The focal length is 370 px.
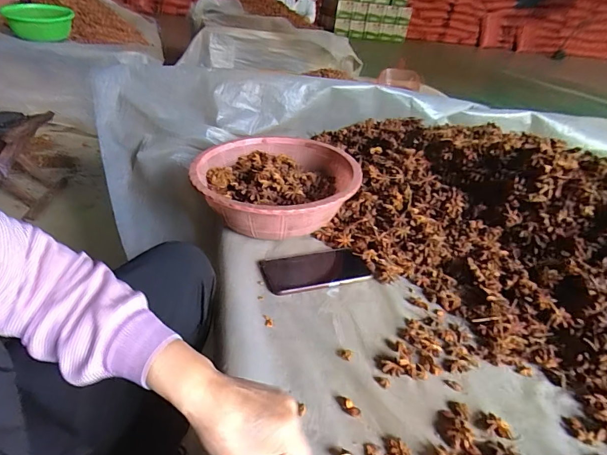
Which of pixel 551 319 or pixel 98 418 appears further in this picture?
pixel 551 319

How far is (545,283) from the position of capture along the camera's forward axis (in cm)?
61.8

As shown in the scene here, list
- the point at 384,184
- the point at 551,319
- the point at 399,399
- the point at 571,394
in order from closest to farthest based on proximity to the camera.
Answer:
1. the point at 399,399
2. the point at 571,394
3. the point at 551,319
4. the point at 384,184

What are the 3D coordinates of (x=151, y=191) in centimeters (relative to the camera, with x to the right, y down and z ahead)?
(-36.1, -8.5, 84.3)

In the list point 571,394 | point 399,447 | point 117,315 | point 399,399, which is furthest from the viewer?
point 571,394

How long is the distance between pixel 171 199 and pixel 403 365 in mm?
604

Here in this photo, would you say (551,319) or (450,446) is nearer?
(450,446)

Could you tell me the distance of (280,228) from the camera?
0.615 meters

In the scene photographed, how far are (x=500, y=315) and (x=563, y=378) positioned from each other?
97 mm

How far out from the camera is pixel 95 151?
1.880m

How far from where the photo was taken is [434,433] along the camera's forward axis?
414mm

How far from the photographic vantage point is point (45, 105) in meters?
1.897

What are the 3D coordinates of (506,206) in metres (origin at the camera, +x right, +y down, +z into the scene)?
(0.334, -0.036, 0.662)

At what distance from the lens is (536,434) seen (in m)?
0.438

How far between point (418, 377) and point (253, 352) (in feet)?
0.659

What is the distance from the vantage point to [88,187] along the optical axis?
1.601 m

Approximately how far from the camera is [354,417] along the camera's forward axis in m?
0.410

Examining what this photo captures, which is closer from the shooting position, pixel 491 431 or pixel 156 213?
pixel 491 431

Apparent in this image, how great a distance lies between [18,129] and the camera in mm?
1218

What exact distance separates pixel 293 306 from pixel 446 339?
0.688ft

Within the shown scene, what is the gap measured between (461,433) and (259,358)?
0.227 meters

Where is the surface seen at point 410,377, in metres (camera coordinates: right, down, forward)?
(0.125, 0.179, 0.466)

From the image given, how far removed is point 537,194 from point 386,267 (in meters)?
0.262
